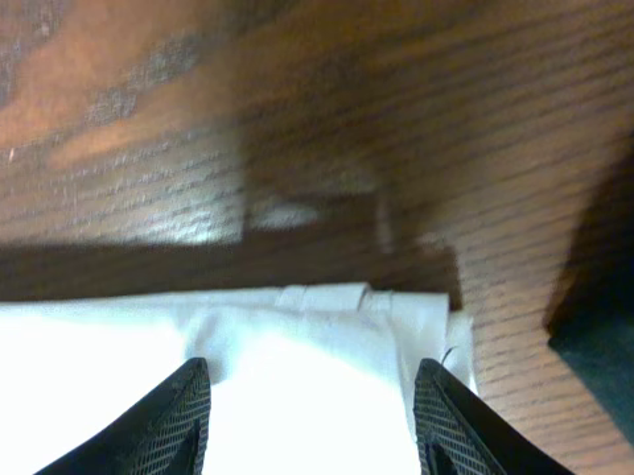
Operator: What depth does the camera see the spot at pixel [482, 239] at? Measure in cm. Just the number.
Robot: 10.6
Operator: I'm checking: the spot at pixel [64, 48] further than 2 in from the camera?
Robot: Yes
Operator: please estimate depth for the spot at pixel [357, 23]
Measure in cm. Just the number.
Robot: 8.7
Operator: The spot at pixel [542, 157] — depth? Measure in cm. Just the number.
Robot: 9.7
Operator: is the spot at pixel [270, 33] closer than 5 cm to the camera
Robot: No
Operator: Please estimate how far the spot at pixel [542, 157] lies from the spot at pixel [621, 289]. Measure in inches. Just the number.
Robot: 1.3
